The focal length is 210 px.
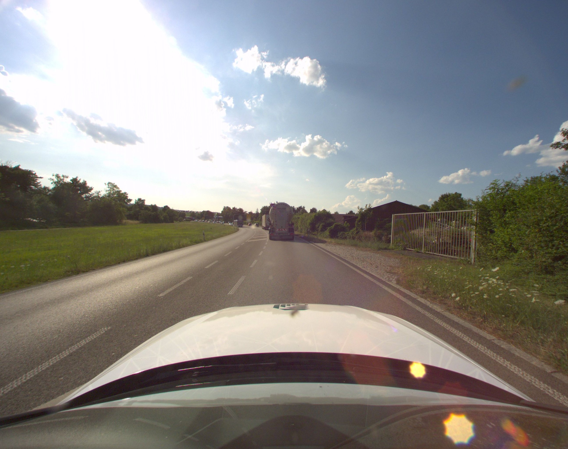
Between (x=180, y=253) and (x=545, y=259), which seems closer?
(x=545, y=259)

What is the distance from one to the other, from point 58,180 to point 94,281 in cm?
7377

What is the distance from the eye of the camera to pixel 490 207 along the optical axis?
9236 millimetres

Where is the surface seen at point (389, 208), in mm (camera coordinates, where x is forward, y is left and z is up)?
(46779, -22282, 3269)

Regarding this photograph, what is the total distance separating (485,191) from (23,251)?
28.8 m

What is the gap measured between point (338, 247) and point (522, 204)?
28.8 feet

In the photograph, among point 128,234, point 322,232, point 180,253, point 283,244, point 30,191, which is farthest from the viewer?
point 30,191

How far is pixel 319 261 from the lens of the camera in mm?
8833

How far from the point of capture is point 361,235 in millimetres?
19466

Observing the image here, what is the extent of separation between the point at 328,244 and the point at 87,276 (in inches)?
553

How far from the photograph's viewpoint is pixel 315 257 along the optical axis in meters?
9.88

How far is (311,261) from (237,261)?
3091mm

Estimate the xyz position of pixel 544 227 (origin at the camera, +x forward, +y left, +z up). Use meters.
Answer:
(5.33, -6.43, -0.11)

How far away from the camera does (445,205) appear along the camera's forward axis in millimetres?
65573

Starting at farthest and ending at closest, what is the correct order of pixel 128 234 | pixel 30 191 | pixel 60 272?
pixel 30 191 > pixel 128 234 > pixel 60 272

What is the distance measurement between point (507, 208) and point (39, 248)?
2939 centimetres

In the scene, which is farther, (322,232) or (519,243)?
(322,232)

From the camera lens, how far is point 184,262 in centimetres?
896

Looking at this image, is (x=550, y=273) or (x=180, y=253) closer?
(x=550, y=273)

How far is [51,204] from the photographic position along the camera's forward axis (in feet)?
149

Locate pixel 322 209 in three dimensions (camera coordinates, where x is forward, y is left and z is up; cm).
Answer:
(3152, -519, 194)

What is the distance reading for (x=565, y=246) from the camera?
16.1ft

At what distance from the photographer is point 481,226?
371 inches
